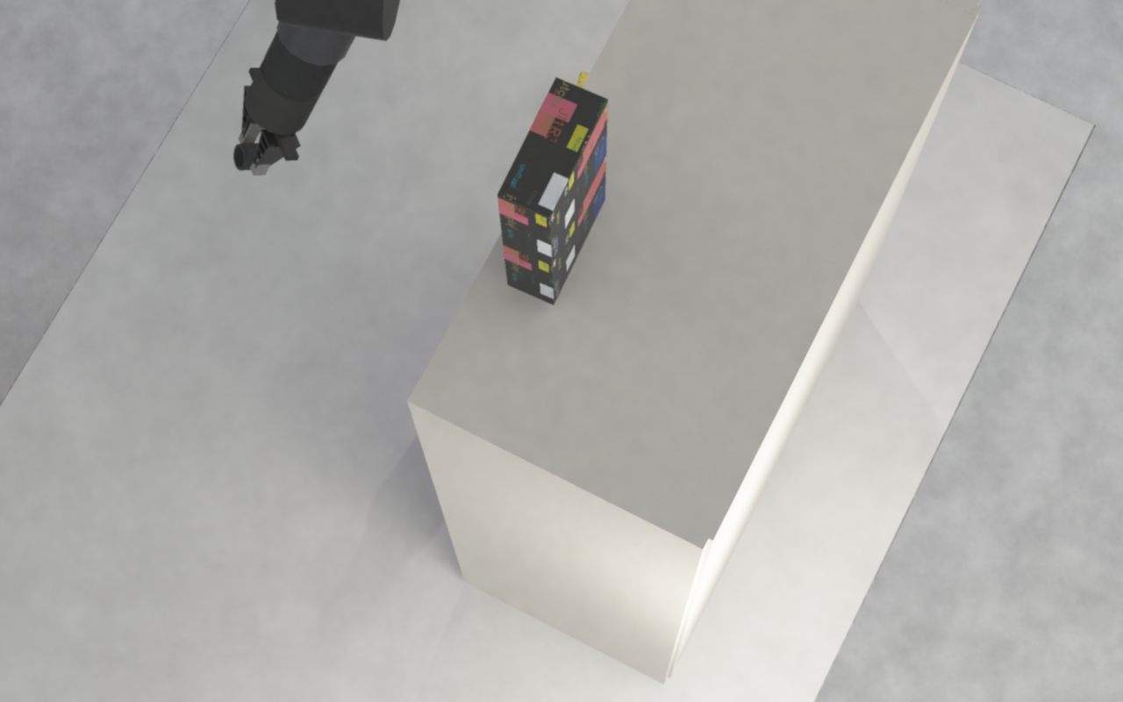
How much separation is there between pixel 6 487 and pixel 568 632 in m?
0.618

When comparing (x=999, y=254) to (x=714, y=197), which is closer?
(x=714, y=197)

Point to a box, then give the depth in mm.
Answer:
(554, 190), 1312 mm

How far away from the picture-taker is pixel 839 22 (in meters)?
1.545

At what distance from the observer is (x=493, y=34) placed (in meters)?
2.356

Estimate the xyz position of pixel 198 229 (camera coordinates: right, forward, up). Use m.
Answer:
(-0.400, 2.295, 0.134)

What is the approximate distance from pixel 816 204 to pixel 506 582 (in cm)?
66.7

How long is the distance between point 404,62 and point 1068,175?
750 millimetres

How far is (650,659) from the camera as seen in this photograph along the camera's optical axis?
2.034 metres

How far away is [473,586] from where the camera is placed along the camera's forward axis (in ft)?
7.152

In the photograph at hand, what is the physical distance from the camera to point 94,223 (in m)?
3.090

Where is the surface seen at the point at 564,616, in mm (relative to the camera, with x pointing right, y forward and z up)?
(3, 2053, -262)

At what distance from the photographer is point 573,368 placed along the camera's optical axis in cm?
147.3

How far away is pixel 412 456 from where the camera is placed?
7.286 feet

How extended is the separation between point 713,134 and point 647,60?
75mm

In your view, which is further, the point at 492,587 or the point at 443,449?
the point at 492,587

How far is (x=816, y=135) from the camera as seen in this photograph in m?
1.520

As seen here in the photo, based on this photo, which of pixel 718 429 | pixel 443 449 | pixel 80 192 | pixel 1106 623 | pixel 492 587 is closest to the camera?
pixel 718 429
